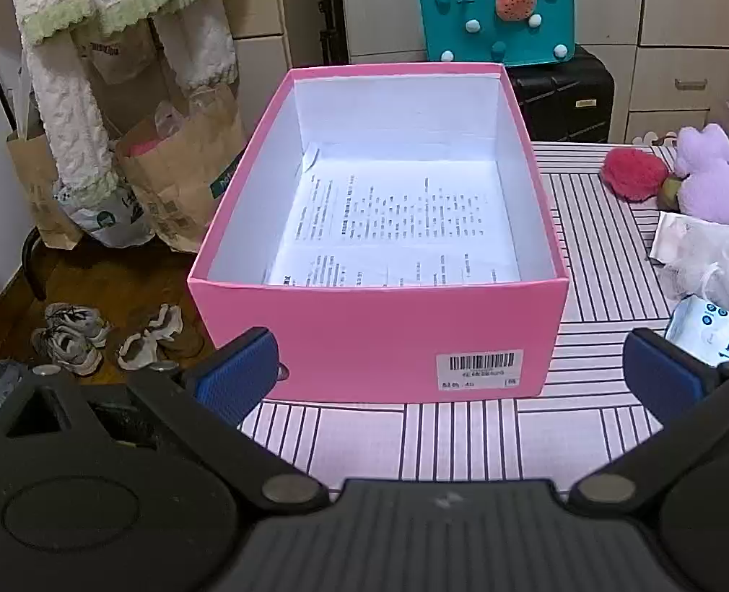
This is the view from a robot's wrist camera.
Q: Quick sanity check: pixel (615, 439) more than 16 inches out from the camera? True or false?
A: False.
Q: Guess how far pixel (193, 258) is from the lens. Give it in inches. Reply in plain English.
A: Close to 58 inches.
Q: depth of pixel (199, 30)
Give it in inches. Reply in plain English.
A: 44 inches, roughly.
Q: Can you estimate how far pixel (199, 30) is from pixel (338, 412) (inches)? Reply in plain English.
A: It comes to 43 inches.
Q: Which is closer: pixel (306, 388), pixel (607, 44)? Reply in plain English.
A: Pixel (306, 388), I think.
